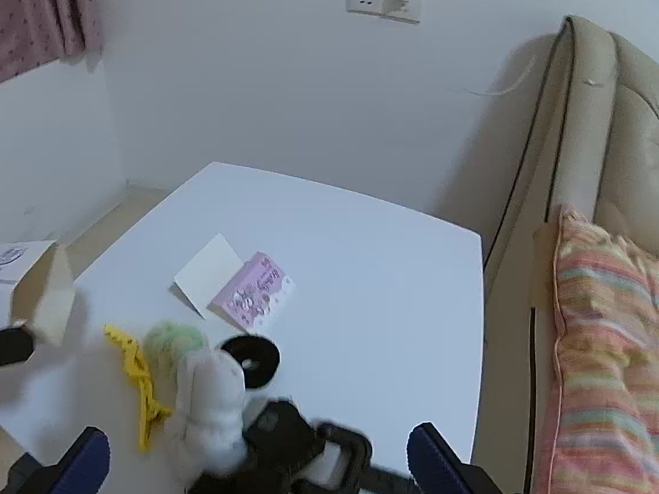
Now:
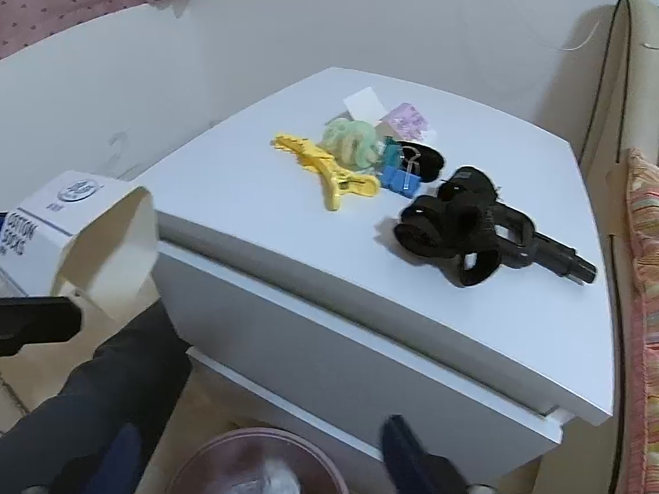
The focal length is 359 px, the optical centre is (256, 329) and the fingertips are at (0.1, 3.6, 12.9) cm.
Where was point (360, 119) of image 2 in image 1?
[192, 303]
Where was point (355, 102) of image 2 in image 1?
[194, 268]
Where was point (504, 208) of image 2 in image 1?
[337, 430]
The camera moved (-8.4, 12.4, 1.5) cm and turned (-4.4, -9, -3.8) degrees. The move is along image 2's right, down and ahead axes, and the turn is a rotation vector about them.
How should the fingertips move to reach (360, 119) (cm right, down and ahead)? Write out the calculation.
Match in image 1: (192, 303)
Lens distortion: too large to triangulate
Depth ≈ 25.0 cm
Right of the camera ≈ 8.6 cm
Down from the camera ≈ -17.3 cm
From the fingertips = (right, down, depth) - fingertips = (8.6, -17.3, 25.0) - (0.1, 3.6, 12.9) = (8.5, -20.9, 12.1) cm
Is that point where the fingertips would close? no
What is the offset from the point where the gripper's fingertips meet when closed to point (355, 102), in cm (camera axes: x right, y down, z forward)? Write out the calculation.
Match in image 1: (194, 268)
Lens distortion: too large to triangulate
Depth ≈ 24.5 cm
Right of the camera ≈ 8.2 cm
Down from the camera ≈ -18.8 cm
From the fingertips = (right, down, depth) - fingertips = (8.2, -18.8, 24.5) - (0.1, 3.6, 12.9) = (8.1, -22.4, 11.6) cm
Is that point where the fingertips would close? no
